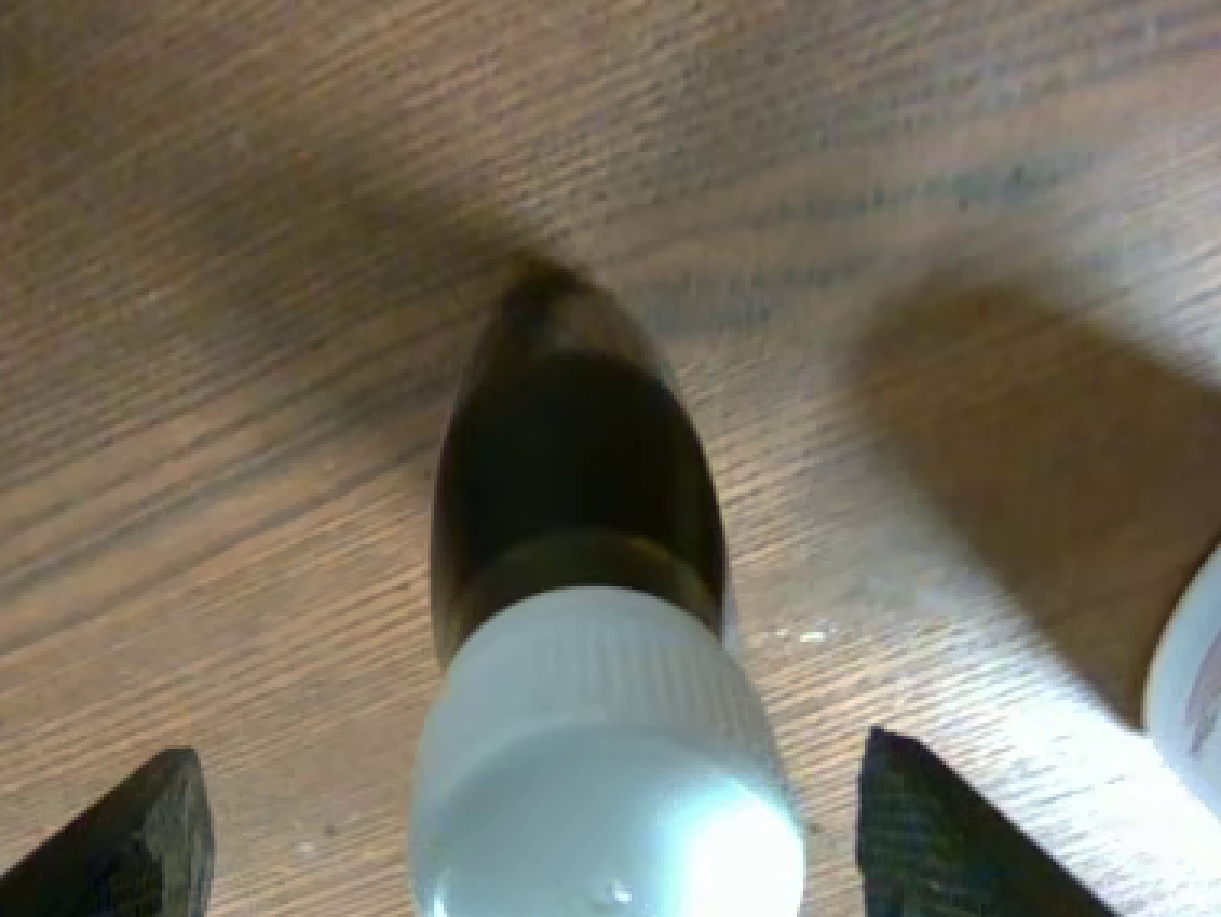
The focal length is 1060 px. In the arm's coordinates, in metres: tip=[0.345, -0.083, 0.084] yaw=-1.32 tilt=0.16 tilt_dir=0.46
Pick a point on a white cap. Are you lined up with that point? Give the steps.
White cap: at (607, 840)
Spot straight below the gripper: (490, 806)
Offset right in the picture ≈ 0.010 m
Offset up in the picture ≈ 0.010 m (measured in the arm's xy plane; from this camera angle, the point appears below the landing spot)
Picture right, in the arm's axes = (cos(yaw), sin(yaw)) = (cos(-1.32), sin(-1.32)) = (0.248, -0.969)
Picture up, in the arm's axes = (-sin(yaw), cos(yaw)) = (0.969, 0.248)
Move = offset right * picture right + offset up * picture up = 0.010 * (0.248, -0.969) + 0.010 * (0.969, 0.248) = (0.012, -0.007) m
Goal = tip + move = (0.345, -0.083) + (0.012, -0.007) = (0.357, -0.090) m
Length of the move = sqrt(0.012^2 + (-0.007)^2) = 0.014 m
Lined up (within 0.02 m)? 0.014 < 0.02, so yes
